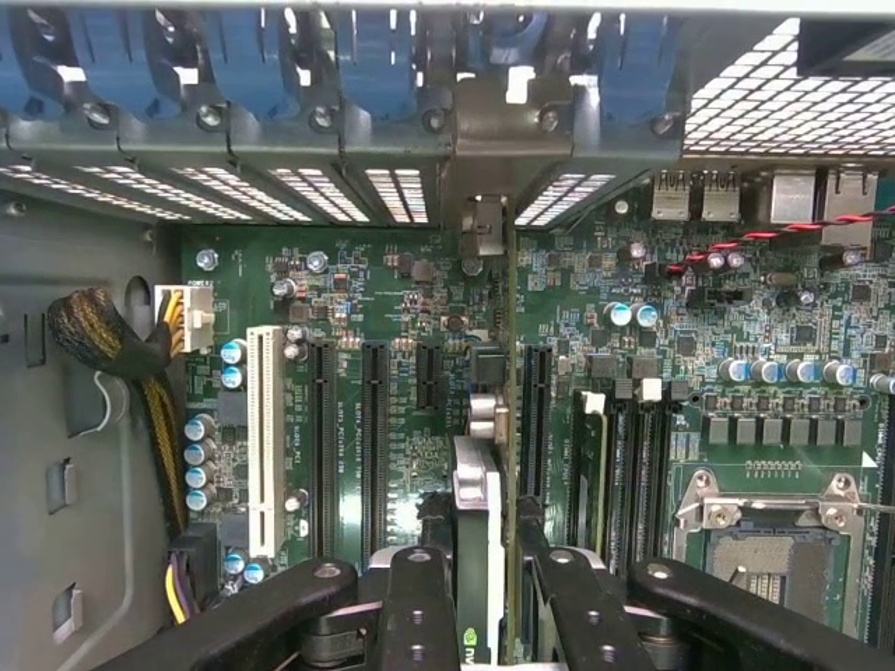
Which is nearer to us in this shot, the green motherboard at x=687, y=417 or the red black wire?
the red black wire
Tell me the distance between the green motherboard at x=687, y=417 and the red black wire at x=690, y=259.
67mm
